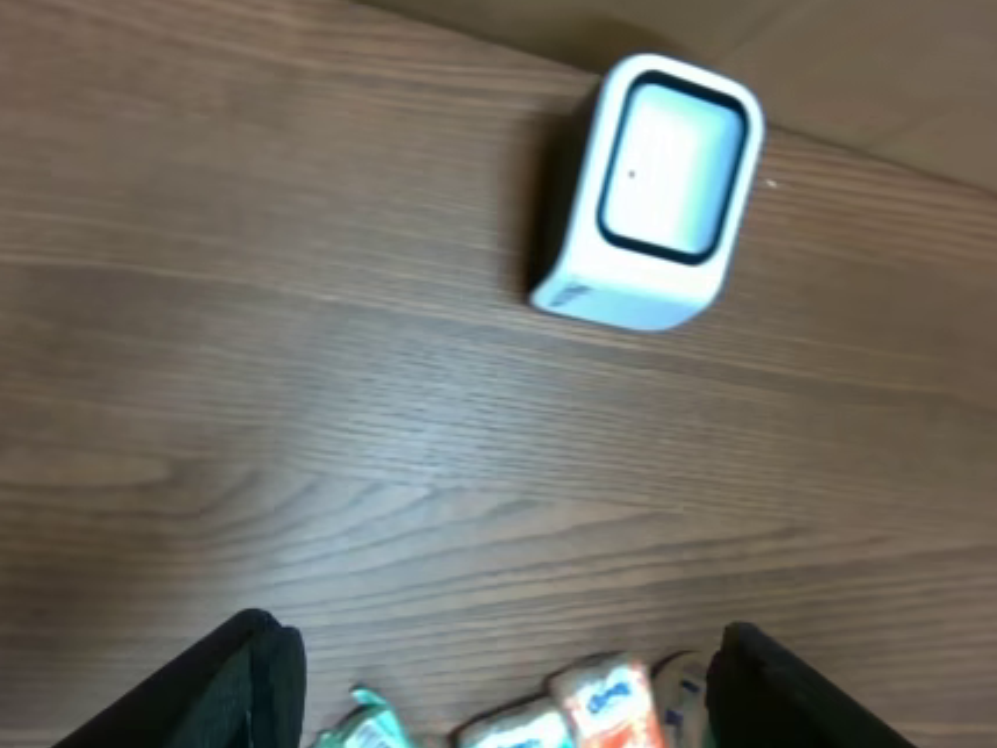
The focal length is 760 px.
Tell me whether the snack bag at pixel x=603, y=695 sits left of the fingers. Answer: no
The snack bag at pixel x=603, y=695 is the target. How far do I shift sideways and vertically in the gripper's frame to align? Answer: Shift 0.054 meters to the right and 0.243 meters down.
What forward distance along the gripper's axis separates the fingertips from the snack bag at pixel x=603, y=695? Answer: Something like 0.210 meters.
